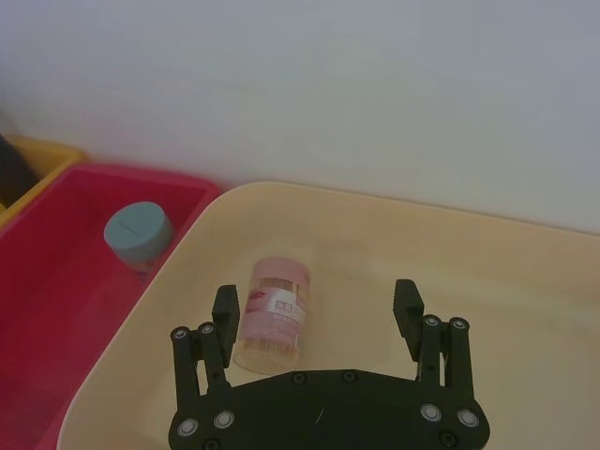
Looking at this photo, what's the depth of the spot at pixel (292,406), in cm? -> approximately 10.5 cm
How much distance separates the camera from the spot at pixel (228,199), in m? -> approximately 0.318 m
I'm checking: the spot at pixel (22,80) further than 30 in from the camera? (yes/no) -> no
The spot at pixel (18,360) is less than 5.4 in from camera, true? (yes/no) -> no
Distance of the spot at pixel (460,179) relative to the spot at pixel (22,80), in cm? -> approximately 41.3 cm
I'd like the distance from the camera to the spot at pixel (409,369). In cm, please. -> approximately 27.6 cm
